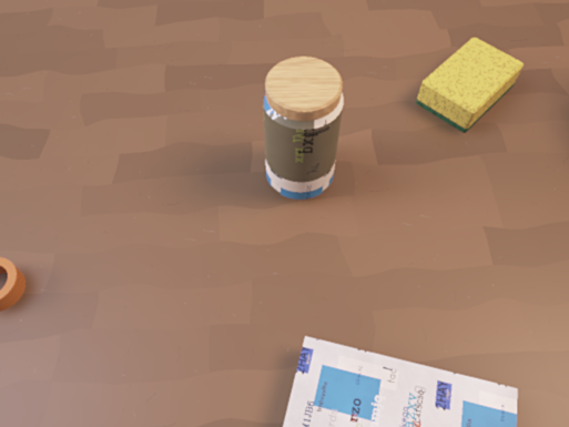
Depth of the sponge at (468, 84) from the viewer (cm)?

56.5 cm

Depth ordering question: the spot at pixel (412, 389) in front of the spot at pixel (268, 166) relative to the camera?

Yes

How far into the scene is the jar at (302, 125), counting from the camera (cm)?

42.9 cm

